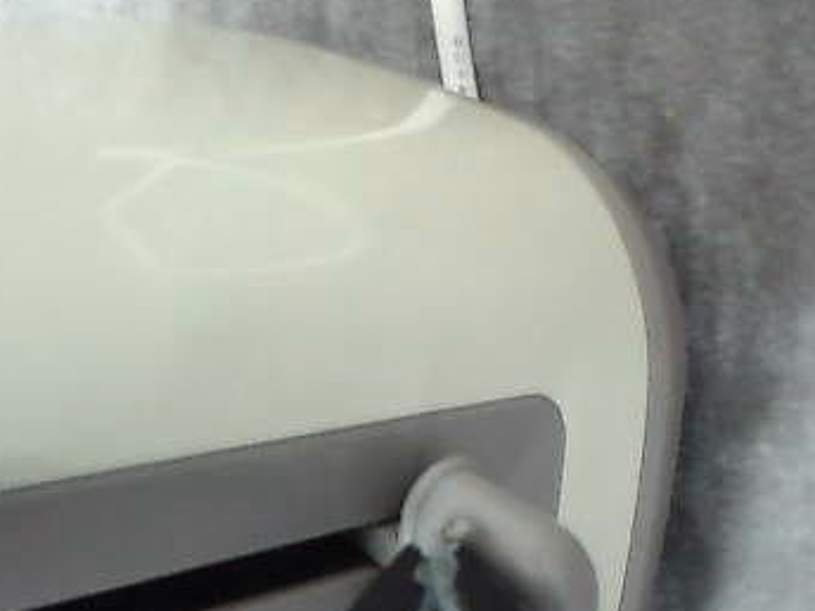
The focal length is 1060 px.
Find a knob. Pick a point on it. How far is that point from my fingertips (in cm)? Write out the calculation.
Where the fingertips would meet: at (456, 564), depth ≈ 13.4 cm
Knob: at (475, 519), depth ≈ 13.9 cm
Ahead = object depth - fingertip depth = 13.9 - 13.4 = 0.5 cm
Right of the fingertips ≈ 0.2 cm
Down from the fingertips ≈ -0.5 cm
Distance = √(ahead² + right² + down²) = √(0.5² + 0.2² + (-0.5)²) = 0.7 cm
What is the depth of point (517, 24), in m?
0.220
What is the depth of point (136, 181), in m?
0.142
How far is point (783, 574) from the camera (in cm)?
18.3
